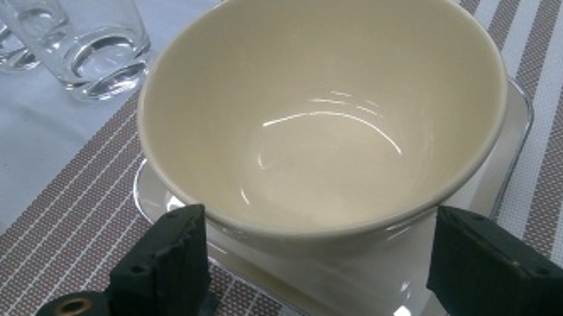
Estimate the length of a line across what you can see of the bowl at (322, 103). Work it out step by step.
Real span ≈ 11.1 cm
Opposite edges: (139, 125), (499, 125)
Apparent span = 499 − 139 = 360 px
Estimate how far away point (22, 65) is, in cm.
26.2
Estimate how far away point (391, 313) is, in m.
0.143
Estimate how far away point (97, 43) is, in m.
0.207
